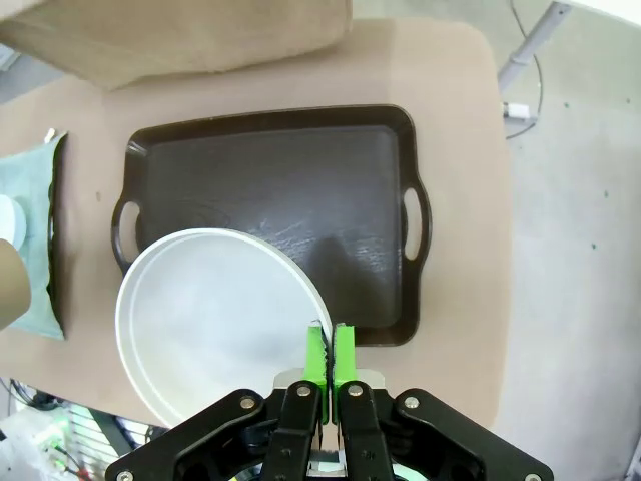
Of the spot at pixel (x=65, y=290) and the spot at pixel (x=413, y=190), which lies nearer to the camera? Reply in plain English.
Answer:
The spot at pixel (x=413, y=190) is closer.
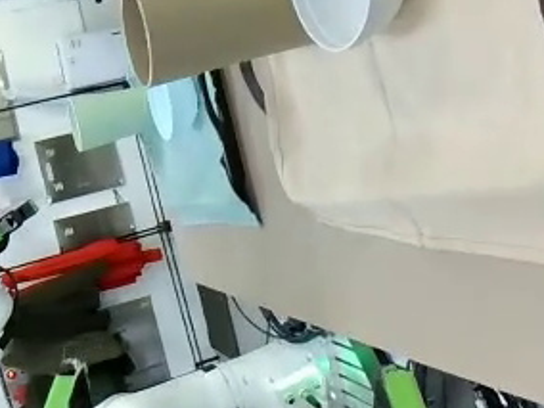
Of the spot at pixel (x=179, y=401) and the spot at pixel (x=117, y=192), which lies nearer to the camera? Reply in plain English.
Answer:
The spot at pixel (x=179, y=401) is closer.
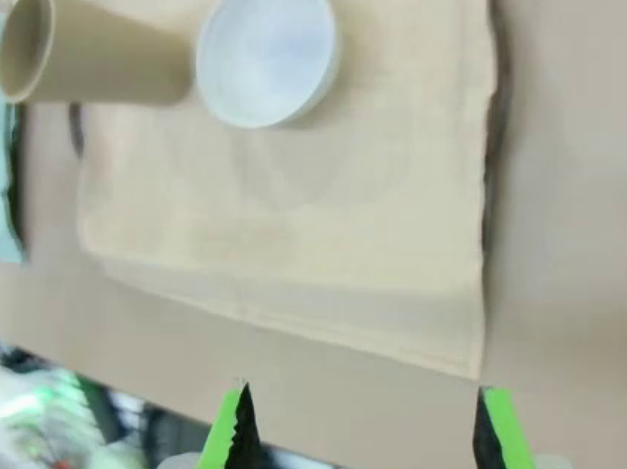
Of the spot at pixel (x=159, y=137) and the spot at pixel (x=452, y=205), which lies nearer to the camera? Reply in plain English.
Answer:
The spot at pixel (x=452, y=205) is closer.
